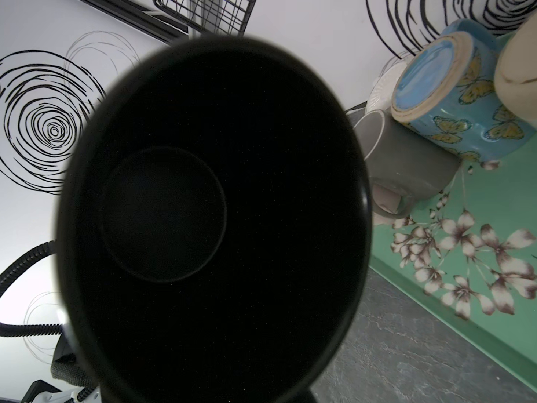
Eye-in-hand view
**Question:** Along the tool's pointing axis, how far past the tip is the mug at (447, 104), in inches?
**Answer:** 7.6 in.

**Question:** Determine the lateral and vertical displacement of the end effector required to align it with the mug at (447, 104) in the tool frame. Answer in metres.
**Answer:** Right: 0.192 m, up: 0.075 m.

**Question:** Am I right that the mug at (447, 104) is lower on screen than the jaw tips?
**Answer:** No.

